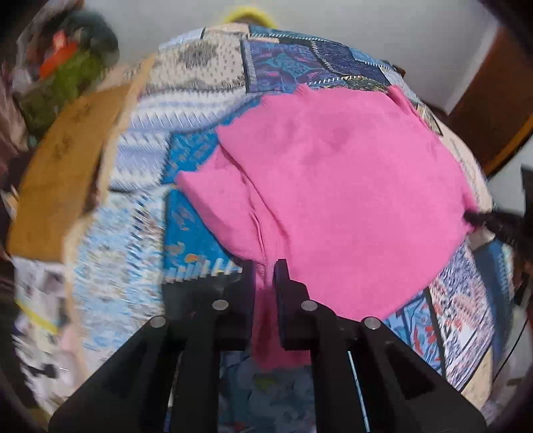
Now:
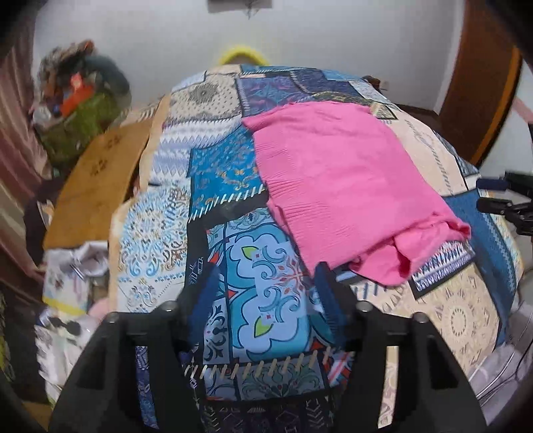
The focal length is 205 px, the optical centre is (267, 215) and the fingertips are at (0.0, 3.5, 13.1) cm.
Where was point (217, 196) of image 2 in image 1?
[206, 258]
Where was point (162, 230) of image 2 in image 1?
[125, 285]
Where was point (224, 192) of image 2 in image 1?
[217, 255]
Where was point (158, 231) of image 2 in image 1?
[120, 286]
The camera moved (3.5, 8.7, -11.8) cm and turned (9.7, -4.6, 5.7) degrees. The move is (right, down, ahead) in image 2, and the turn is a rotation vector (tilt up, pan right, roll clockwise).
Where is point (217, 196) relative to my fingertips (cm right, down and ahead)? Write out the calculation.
In image 1: (206, 258)
Lens distortion: small
With the camera's turn undone = (206, 258) rotated by (-9.7, 4.6, -5.7) degrees = (227, 300)
Shift in y = 300 − 196 = 104 px
Pixels from centre = 300 − 215 = 85 px
Depth = (focal length × move down − pixels from centre × move ahead) ÷ shift = (205 × 8.7 − 85 × (-11.8)) ÷ 104 = (1783.5 − (-1003)) ÷ 104 = 2786.5 ÷ 104 = 26.8 cm
Right of the camera ≈ -6.7 cm
Down from the camera ≈ -2.5 cm
Offset = (right, down, depth) − fingertips = (-6.7, -2.5, 26.8) − (0.0, 3.5, 13.1) = (-6.7, -6.0, 13.7) cm
Between the fingers? no
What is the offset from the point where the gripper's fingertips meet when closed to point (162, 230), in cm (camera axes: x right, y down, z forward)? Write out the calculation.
In image 1: (125, 285)
Lens distortion: too large to triangulate
Depth ≈ 27.3 cm
Right of the camera ≈ -15.5 cm
Down from the camera ≈ 2.3 cm
Offset = (right, down, depth) − fingertips = (-15.5, 2.3, 27.3) − (0.0, 3.5, 13.1) = (-15.5, -1.2, 14.2) cm
Between the fingers? no
